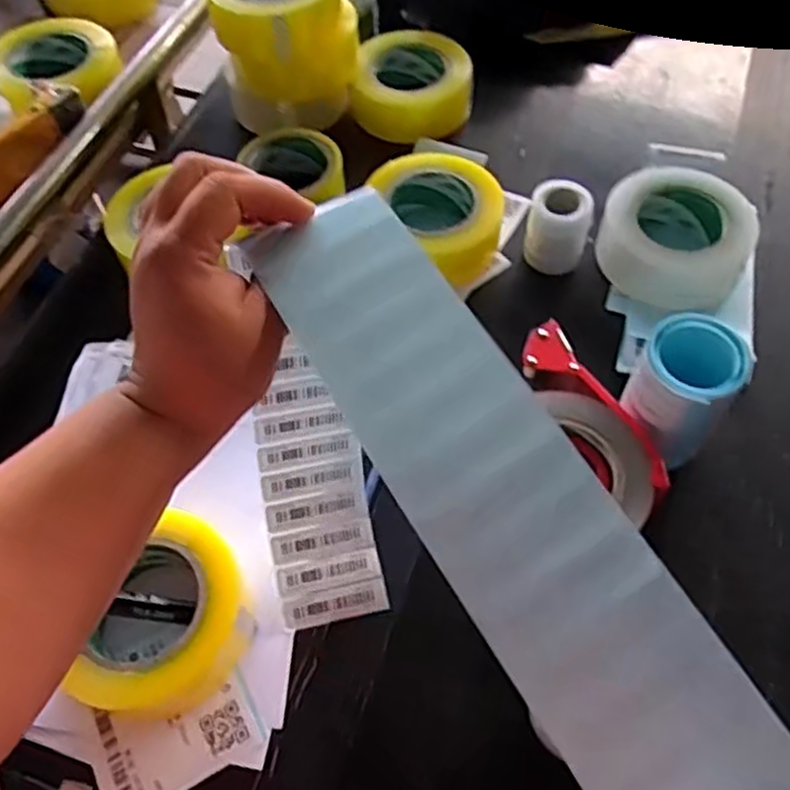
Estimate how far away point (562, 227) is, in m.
0.61
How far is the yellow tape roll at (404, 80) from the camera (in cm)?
76.0
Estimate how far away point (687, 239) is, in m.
0.59
